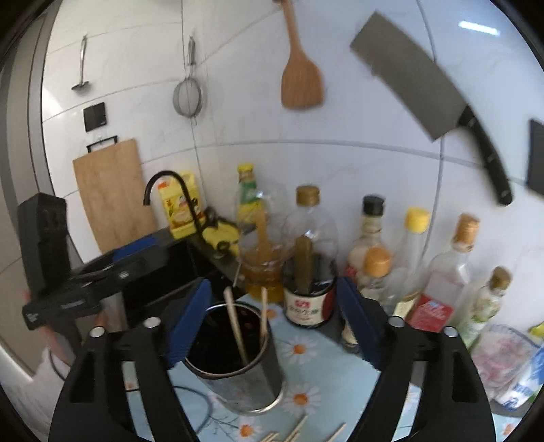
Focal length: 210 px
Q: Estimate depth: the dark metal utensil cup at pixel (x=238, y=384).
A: 16.4 centimeters
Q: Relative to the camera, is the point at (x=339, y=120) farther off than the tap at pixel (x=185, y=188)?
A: no
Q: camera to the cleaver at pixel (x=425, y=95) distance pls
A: 16.8 centimeters
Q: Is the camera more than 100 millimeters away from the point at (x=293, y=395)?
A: yes
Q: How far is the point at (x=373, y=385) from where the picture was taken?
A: 23.3 centimeters
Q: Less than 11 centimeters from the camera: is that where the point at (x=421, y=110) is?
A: no
